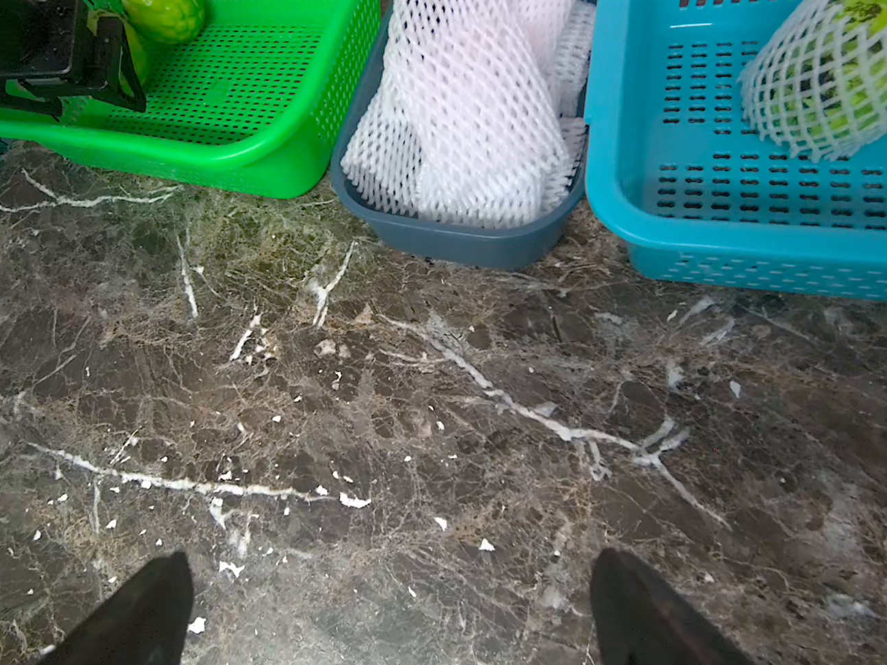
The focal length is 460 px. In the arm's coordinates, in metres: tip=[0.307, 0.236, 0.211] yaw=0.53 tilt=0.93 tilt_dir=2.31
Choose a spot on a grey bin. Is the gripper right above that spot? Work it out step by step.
Grey bin: at (458, 240)
Spot straight below the gripper: (477, 563)
Error right in the picture ≈ 0.008 m (as if seen from straight overhead; perspective puts the point's pixel left of the landing spot)
Error up in the picture ≈ 0.167 m
Picture right, in the arm's axes = (cos(yaw), sin(yaw)) = (cos(0.53), sin(0.53)) = (0.863, 0.506)
Picture up, in the arm's axes = (-sin(yaw), cos(yaw)) = (-0.506, 0.863)
Move = error right × picture right + error up × picture up = 0.008 × (0.863, 0.506) + 0.167 × (-0.506, 0.863) = (-0.078, 0.148) m
Target = tip + move = (0.307, 0.236) + (-0.078, 0.148) = (0.229, 0.384) m
Length of the move = √((-0.078)² + 0.148²) = 0.167 m
Lined up (within 0.02 m)? 0.167 ≥ 0.02, so no
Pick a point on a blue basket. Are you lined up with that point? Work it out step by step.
Blue basket: at (799, 252)
Spot straight below the gripper: (477, 563)
Error right in the picture ≈ 0.141 m
Error up in the picture ≈ 0.104 m
Picture right, in the arm's axes = (cos(yaw), sin(yaw)) = (cos(0.53), sin(0.53)) = (0.863, 0.506)
Picture up, in the arm's axes = (-sin(yaw), cos(yaw)) = (-0.506, 0.863)
Move = error right × picture right + error up × picture up = 0.141 × (0.863, 0.506) + 0.104 × (-0.506, 0.863) = (0.069, 0.161) m
Target = tip + move = (0.307, 0.236) + (0.069, 0.161) = (0.376, 0.397) m
Length of the move = √(0.069² + 0.161²) = 0.175 m
Lined up (within 0.02 m)? 0.175 ≥ 0.02, so no
